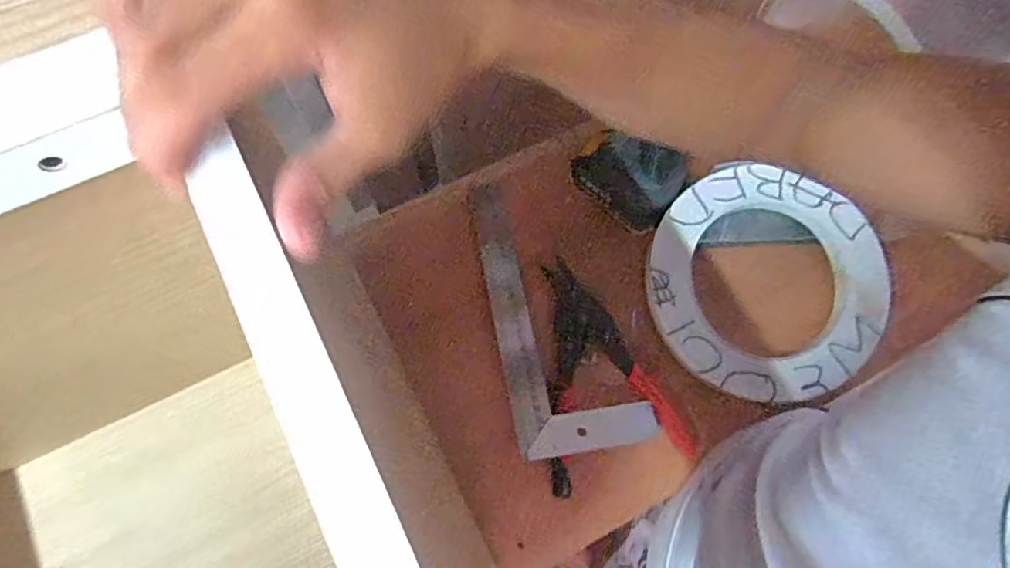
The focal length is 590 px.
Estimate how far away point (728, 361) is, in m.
0.585
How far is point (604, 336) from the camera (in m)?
0.572
